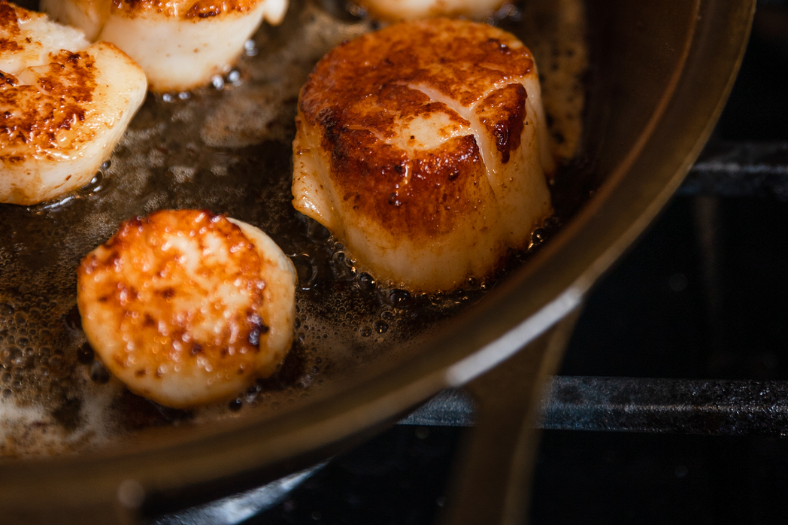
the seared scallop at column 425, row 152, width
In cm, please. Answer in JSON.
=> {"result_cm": 4.1}
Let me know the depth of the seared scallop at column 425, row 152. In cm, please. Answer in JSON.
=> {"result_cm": 21.9}
